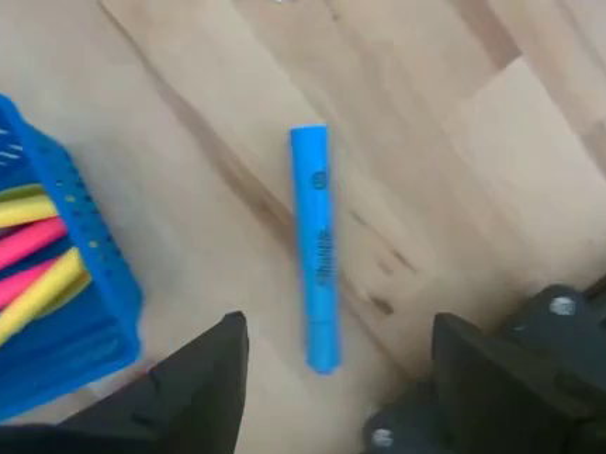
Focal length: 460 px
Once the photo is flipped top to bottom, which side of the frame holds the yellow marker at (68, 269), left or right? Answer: left
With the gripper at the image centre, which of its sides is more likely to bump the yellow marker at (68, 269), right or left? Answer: left
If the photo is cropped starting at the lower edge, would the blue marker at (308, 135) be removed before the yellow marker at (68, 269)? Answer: no
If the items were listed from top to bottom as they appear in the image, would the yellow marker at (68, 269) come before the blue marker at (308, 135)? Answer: no
